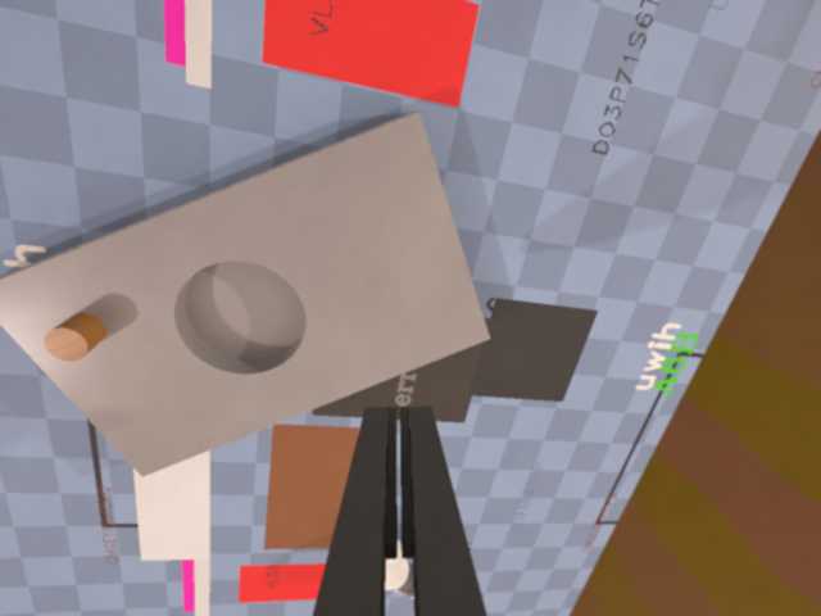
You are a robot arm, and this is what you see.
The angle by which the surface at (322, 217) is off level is 0 degrees.
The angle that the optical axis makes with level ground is 65 degrees.
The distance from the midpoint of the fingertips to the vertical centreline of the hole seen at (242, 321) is 43 mm.
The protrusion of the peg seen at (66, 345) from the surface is 10 mm.
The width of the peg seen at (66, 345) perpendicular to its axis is 10 mm.
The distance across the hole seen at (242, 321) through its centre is 37 mm.
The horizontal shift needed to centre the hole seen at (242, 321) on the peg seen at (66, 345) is 41 mm.
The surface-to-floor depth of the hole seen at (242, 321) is 9 mm.
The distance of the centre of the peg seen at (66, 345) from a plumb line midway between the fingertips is 84 mm.
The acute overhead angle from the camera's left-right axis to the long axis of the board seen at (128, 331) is 20 degrees.
